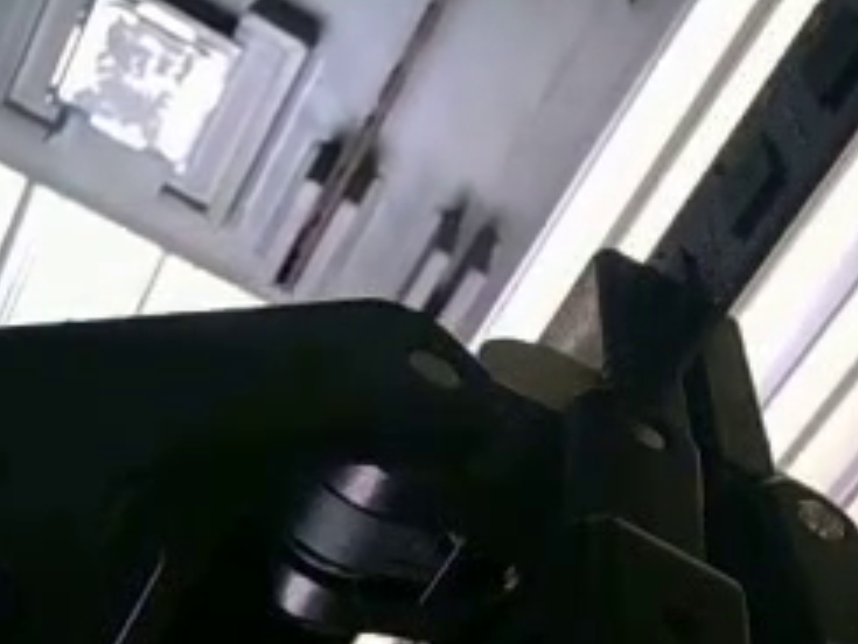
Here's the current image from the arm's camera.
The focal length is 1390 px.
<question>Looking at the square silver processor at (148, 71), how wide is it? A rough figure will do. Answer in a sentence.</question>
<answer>Side to side, the width of the square silver processor at (148, 71) is about 38 mm.</answer>
